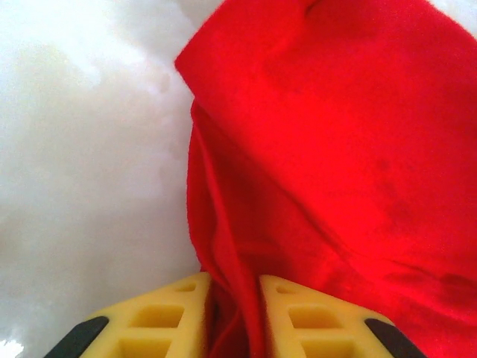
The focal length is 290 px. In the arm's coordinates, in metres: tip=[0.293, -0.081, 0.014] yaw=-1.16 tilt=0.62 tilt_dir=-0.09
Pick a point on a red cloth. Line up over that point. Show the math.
Red cloth: pixel (332, 180)
Where the gripper would land: (236, 288)
Offset right in the image ≈ 0.029 m
Offset up in the image ≈ 0.034 m
Image right, in the arm's axes = (cos(yaw), sin(yaw)) = (cos(-1.16), sin(-1.16)) = (0.399, -0.917)
Image up, in the arm's axes = (-sin(yaw), cos(yaw)) = (0.917, 0.399)
Move = offset right × image right + offset up × image up = 0.029 × (0.399, -0.917) + 0.034 × (0.917, 0.399) = (0.043, -0.013) m
Target = tip + move = (0.293, -0.081) + (0.043, -0.013) = (0.336, -0.094) m
Distance to move = √(0.043² + (-0.013)²) = 0.045 m
Already lined up (within 0.02 m)? 0.045 ≥ 0.02, so no
